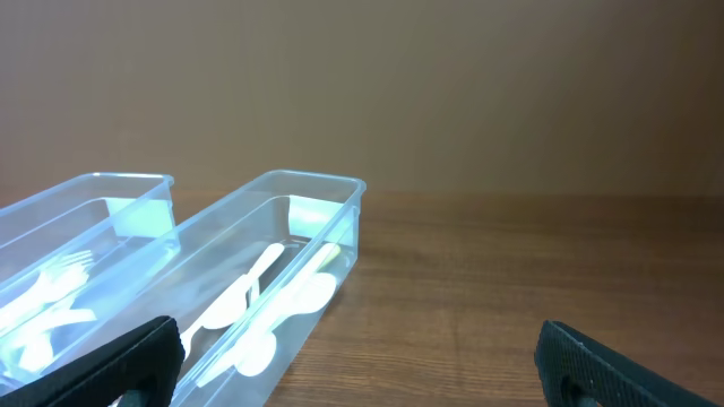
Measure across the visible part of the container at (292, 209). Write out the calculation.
Real size ≈ 13.9 cm
Opposite edges: (178, 250), (294, 355)
Size in the image = √((294 - 178)² + (355 - 250)²) = 156 px
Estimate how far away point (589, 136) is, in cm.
56.4
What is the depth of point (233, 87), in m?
0.561
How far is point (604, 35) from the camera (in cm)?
49.9
